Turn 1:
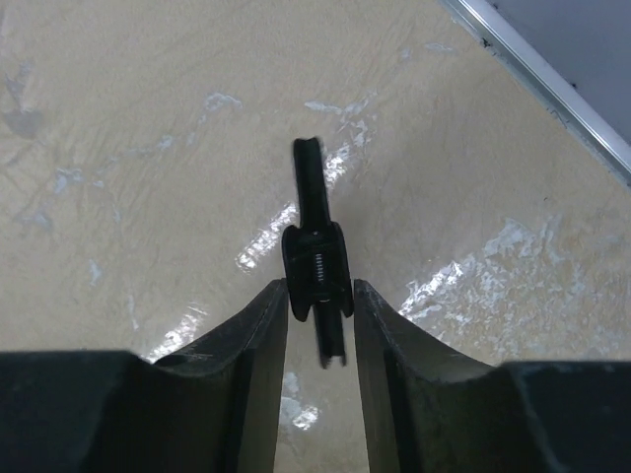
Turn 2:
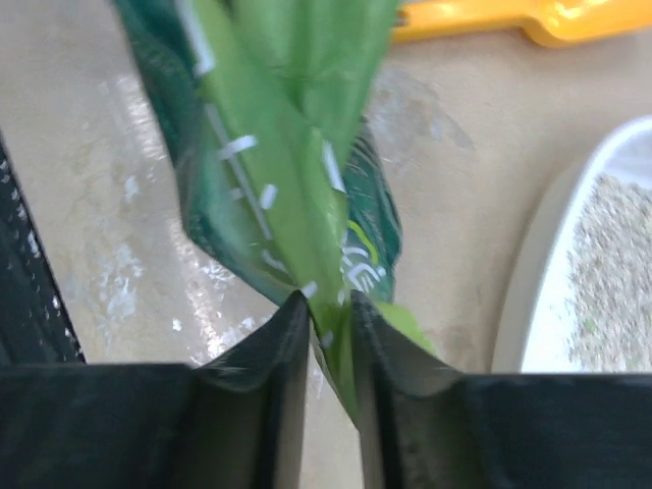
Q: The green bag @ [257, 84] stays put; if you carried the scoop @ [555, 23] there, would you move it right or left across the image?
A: left
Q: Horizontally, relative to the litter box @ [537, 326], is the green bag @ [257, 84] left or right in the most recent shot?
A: left
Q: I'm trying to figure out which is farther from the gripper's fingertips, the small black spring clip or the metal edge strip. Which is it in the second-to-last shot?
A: metal edge strip
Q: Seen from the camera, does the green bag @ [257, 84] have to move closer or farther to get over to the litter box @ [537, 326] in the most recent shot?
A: farther
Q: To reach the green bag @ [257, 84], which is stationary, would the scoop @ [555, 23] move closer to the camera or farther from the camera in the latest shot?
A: closer
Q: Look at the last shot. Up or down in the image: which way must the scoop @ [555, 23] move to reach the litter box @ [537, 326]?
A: down
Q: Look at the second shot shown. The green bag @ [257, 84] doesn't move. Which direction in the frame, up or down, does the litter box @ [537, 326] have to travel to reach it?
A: up
